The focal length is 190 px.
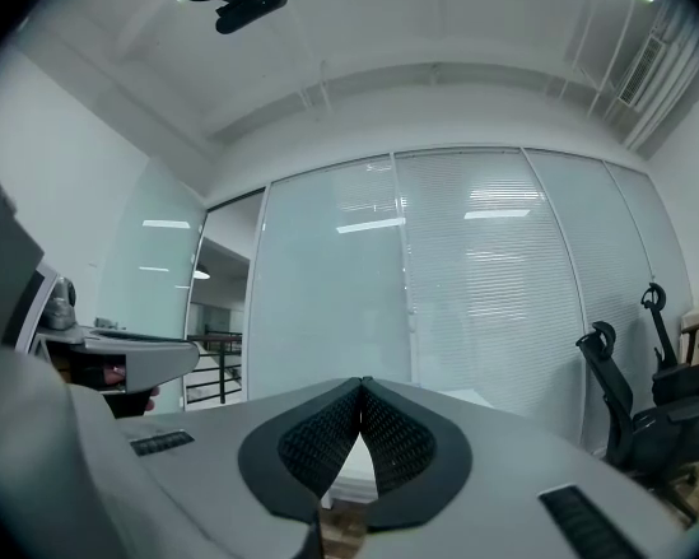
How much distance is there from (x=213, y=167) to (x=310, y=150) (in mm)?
1541

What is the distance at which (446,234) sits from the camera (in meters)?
1.044

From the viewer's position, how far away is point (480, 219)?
1.005 m

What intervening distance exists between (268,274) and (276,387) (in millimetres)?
759

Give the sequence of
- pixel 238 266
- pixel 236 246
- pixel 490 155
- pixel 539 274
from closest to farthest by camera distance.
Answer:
pixel 539 274
pixel 490 155
pixel 236 246
pixel 238 266

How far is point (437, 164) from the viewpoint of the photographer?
119.5 cm

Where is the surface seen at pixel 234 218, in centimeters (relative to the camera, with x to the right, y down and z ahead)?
(-127.0, -66.9, 191.7)

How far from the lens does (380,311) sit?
3.414ft

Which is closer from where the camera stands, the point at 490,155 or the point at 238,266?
the point at 490,155

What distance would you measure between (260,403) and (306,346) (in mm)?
1099

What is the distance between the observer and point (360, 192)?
1.303m

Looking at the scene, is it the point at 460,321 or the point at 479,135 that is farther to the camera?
the point at 479,135

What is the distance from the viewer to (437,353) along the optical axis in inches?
35.15

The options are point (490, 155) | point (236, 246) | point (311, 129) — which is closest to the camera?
point (490, 155)

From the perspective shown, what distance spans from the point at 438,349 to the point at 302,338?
77.6cm

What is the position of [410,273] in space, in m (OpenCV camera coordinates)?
(0.343, -0.036, 1.044)

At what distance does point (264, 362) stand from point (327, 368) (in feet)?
1.473

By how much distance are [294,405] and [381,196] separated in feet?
4.422

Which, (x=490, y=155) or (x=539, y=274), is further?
(x=490, y=155)

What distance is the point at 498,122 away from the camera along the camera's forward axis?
1162 millimetres

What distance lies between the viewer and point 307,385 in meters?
1.032

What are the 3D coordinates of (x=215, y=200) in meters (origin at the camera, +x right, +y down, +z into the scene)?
(-1.487, -0.865, 1.824)

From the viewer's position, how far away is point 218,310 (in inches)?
100.53
